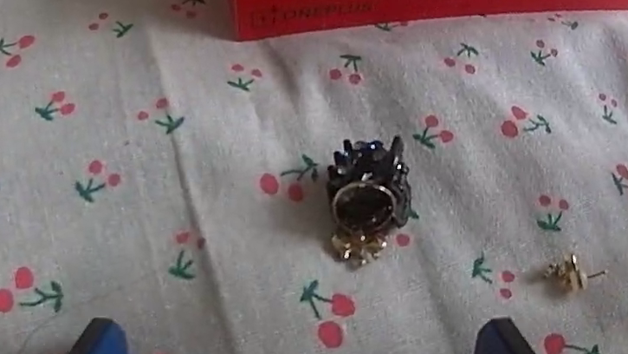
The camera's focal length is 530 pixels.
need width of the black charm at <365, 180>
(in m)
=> 0.022 metres
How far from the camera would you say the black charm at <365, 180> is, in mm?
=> 134 millimetres
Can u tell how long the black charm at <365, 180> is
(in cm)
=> 3.0 centimetres
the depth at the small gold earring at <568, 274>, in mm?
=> 136 millimetres
